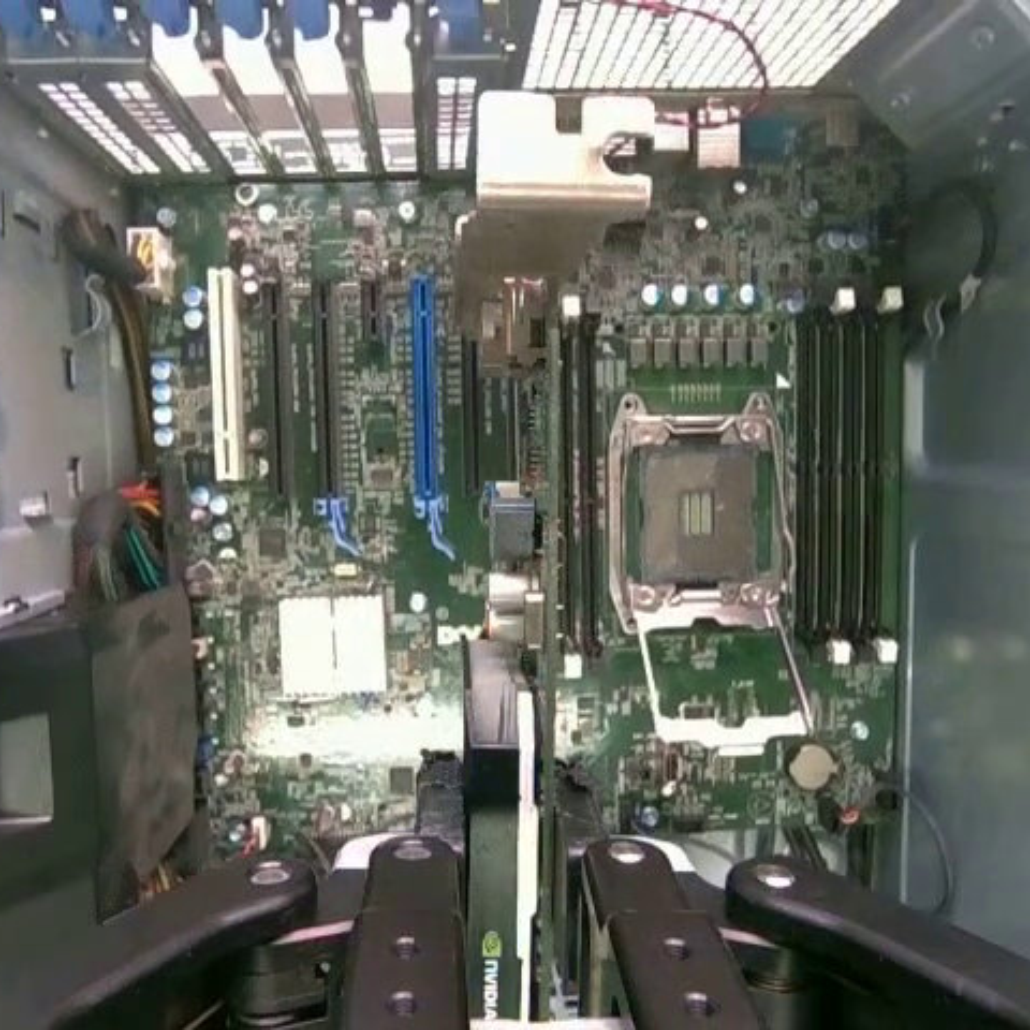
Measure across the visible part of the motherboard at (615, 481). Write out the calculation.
Actual size ≈ 30.5 cm
Edge pixels: (188, 504), (897, 467)
Size in pixels = √((897 - 188)² + (504 - 467)²) = 710 px
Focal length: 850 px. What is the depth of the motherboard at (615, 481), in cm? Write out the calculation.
Depth = focal length × actual size / size in pixels = 850 × 30.5 / 710 = 36.5 cm
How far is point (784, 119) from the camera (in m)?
0.341
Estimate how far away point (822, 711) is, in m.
0.375
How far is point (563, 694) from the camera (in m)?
0.370
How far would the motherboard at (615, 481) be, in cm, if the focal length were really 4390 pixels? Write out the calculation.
Depth = focal length × actual size / size in pixels = 4390 × 30.5 / 710 = 188.6 cm
